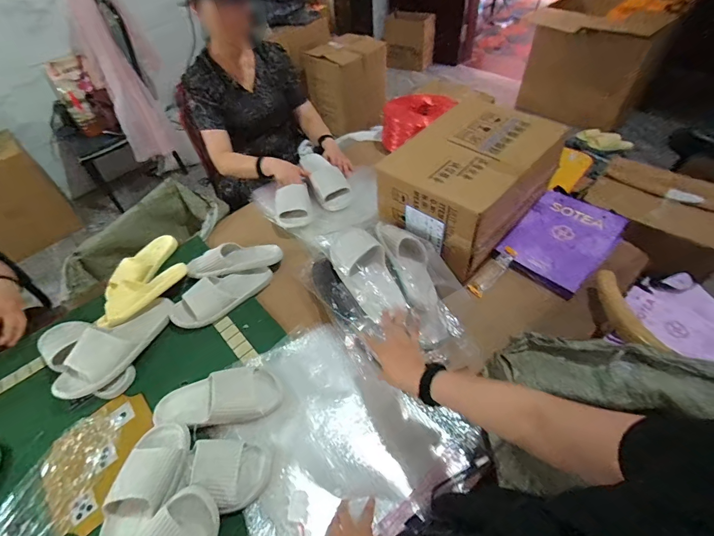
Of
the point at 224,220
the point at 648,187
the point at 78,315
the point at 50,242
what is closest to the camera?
the point at 78,315

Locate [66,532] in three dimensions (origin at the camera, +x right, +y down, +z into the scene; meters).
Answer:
(-0.508, 0.460, 0.609)

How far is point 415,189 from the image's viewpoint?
78.3 centimetres

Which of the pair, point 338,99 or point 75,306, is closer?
point 75,306

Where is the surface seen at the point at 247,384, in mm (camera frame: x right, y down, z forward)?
(-223, 234, 710)

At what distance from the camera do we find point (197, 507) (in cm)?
57.3

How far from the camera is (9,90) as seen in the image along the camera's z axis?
5.363 ft

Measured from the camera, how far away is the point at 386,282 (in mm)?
733

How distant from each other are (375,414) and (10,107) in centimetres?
225.2

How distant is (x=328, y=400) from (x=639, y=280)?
88.4cm

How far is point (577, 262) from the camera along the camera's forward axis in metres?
0.838

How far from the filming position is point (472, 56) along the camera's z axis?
2.386 meters

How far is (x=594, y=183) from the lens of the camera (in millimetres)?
1341

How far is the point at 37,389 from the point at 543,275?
1175mm

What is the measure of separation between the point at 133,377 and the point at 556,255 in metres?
1.010

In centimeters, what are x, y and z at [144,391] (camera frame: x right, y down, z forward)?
(-46.3, 26.6, 75.5)

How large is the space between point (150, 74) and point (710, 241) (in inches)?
109.14

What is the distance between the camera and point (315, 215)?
3.313 ft

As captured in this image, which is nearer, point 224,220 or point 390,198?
point 390,198

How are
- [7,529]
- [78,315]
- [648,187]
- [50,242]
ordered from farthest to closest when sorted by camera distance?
[50,242] > [648,187] > [78,315] > [7,529]

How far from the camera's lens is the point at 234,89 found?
109.9cm

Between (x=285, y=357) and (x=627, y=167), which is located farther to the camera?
(x=627, y=167)

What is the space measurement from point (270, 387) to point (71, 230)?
1981mm
